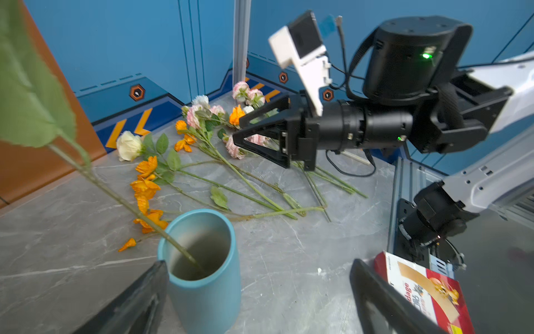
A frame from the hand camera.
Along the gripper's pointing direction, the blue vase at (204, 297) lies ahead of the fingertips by 3.9 cm.
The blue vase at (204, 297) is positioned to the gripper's left.
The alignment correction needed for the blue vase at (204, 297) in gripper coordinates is 4.8 cm left and 8.8 cm down.
